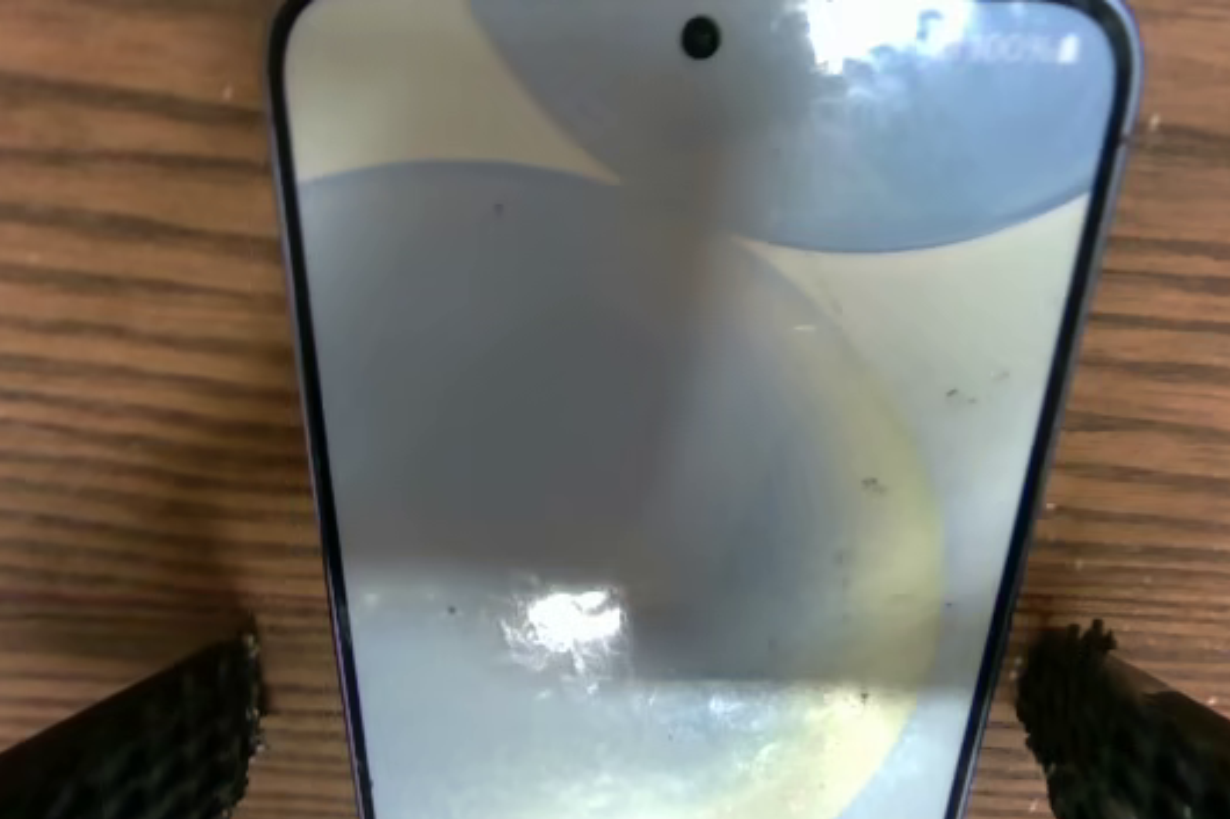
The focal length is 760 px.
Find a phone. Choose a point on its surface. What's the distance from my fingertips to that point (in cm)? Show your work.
Where the fingertips would meet: pixel (614, 686), depth: about 9.5 cm
Phone: pixel (695, 230), depth: about 7.6 cm
Forward = object depth - fingertip depth = 7.6 - 9.5 = -1.9 cm
Right of the fingertips: about 0.8 cm
Down from the fingertips: about -5.3 cm
Total distance = sqrt(forward^2 + right^2 + down^2) = sqrt((-1.9)^2 + 0.8^2 + (-5.3)^2) = 5.7 cm
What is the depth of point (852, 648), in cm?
9.4
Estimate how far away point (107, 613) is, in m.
0.094
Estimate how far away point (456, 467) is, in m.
0.086
